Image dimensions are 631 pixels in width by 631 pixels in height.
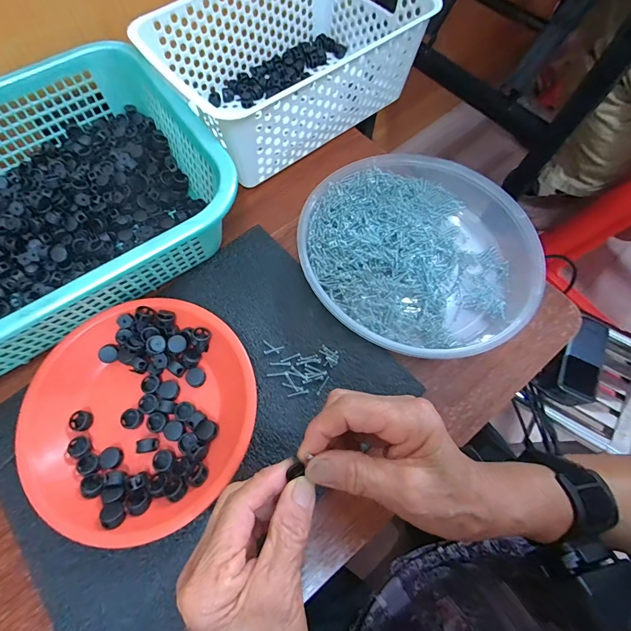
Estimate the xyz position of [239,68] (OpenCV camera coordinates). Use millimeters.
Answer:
(-109, -349, 469)

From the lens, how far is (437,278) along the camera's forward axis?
366 mm

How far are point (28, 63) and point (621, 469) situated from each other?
2.242 feet

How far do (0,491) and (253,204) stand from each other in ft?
1.235

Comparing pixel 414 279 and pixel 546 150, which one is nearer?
pixel 414 279

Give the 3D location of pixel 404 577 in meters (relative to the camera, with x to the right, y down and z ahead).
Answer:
(0.086, 0.258, 0.358)

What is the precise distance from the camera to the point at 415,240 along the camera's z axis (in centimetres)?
37.3

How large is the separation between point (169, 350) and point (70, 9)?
400 millimetres

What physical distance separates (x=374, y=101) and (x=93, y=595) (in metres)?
0.574

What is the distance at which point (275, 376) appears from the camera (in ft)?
1.064

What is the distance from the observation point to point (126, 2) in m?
0.379

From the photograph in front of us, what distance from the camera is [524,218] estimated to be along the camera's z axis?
1.215 ft

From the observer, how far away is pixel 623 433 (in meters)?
0.546

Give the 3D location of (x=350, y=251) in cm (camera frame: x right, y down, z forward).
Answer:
(3.5, -6.8, 36.0)

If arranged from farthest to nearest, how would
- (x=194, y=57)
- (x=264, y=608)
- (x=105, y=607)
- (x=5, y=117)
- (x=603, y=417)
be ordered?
(x=603, y=417) → (x=194, y=57) → (x=5, y=117) → (x=105, y=607) → (x=264, y=608)

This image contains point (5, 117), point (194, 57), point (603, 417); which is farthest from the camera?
point (603, 417)

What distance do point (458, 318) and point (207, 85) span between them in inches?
17.43

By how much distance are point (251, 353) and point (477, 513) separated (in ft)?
0.702

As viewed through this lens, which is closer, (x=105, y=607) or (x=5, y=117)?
(x=105, y=607)

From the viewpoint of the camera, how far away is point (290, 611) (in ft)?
0.582

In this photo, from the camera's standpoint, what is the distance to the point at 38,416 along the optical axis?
0.282 metres

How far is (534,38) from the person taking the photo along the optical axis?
0.469m

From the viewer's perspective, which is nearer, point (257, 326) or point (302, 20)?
point (257, 326)
